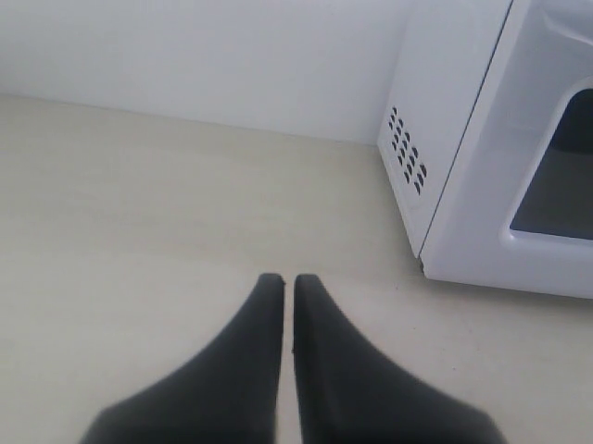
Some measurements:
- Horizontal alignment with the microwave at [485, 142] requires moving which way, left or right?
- Right.
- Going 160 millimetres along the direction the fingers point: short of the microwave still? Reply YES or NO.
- YES
